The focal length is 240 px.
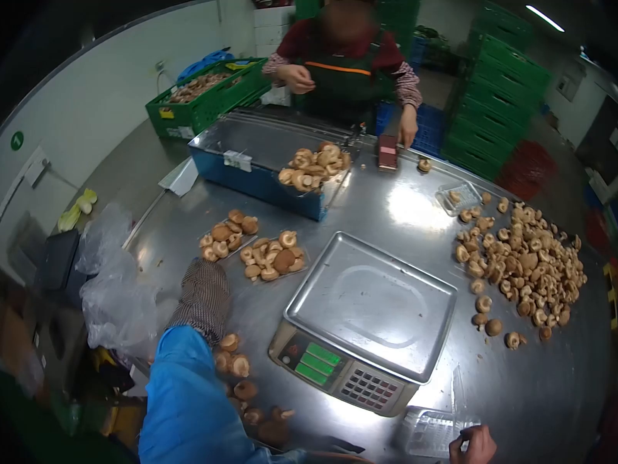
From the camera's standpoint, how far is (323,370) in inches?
17.33

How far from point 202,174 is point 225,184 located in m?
0.127

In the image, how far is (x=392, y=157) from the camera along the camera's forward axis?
2.706ft

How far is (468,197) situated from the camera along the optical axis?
73.2 cm

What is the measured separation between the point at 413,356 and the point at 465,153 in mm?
1781

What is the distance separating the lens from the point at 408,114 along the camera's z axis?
2.381 ft

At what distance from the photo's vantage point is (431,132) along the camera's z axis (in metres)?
1.800

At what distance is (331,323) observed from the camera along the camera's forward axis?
1.476 feet

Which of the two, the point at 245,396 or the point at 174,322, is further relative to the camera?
the point at 245,396

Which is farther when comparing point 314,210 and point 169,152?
point 169,152

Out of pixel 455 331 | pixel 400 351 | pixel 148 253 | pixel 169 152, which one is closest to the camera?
pixel 400 351

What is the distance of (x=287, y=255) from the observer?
58.7cm

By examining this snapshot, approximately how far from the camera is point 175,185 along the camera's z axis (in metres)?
0.713

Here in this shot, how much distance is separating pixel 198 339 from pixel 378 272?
39.4 cm

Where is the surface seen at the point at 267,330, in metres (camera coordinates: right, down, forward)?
(-0.105, 0.240, 0.539)

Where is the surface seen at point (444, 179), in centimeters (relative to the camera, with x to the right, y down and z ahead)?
(52.0, -21.1, 79.5)

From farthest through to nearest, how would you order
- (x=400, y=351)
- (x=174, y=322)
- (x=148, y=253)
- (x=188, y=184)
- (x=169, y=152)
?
1. (x=169, y=152)
2. (x=188, y=184)
3. (x=148, y=253)
4. (x=400, y=351)
5. (x=174, y=322)

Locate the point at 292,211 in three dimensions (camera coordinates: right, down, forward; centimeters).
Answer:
(-5.2, -6.3, 72.5)

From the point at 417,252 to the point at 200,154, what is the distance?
778 mm

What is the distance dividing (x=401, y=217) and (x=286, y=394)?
614mm

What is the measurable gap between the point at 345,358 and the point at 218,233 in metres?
0.445

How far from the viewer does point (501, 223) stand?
0.690m

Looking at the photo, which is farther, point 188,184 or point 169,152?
point 169,152
